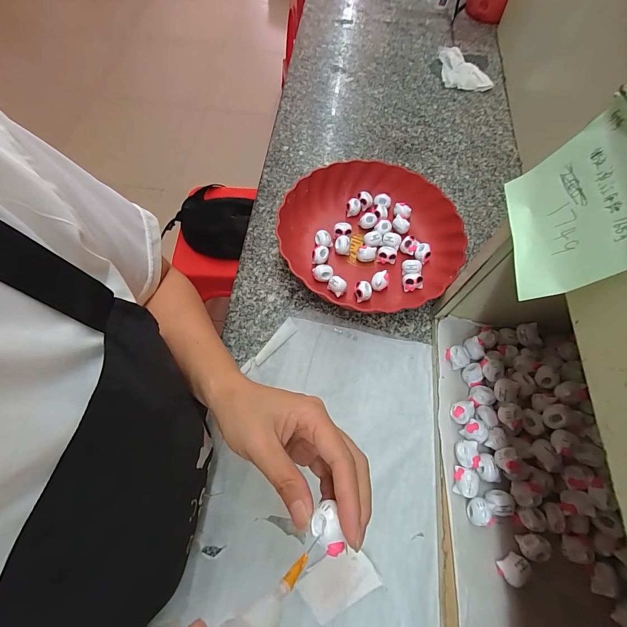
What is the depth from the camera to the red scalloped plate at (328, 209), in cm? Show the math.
Edges: (275, 234), (465, 234)
True span across the line of sight ~ 26.3 cm
Span in pixels = 465 - 275 = 190 px
Focal length ~ 320 px
Distance = focal length * true span / span in pixels = 320 * 26.3 / 190 = 44.3 cm
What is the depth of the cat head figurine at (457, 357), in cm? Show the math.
Edges: (451, 346), (462, 368)
True span across the line of sight ~ 2.8 cm
Span in pixels = sqrt((462 - 451)**2 + (368 - 346)**2) = 25 px
Distance = focal length * true span / span in pixels = 320 * 2.8 / 25 = 35.8 cm
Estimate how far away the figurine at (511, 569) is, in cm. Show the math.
Edges: (504, 556), (525, 583)
True span across the line of sight ~ 3.0 cm
Span in pixels = sqrt((525 - 504)**2 + (583 - 556)**2) = 34 px
Distance = focal length * true span / span in pixels = 320 * 3.0 / 34 = 28.2 cm
